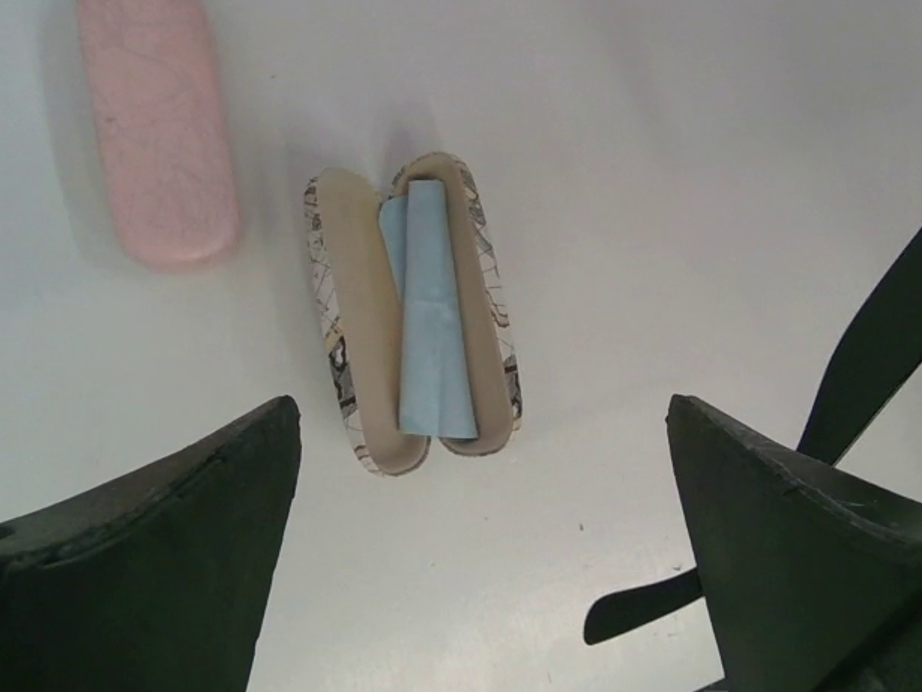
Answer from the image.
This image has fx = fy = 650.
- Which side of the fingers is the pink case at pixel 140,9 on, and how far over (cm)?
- 17.3 cm left
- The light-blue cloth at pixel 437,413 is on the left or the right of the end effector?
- Left
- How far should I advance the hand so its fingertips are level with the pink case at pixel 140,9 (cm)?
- Approx. 24.9 cm
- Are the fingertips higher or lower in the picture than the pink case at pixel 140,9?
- Lower
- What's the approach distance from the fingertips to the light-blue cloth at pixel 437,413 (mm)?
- Approx. 106 mm
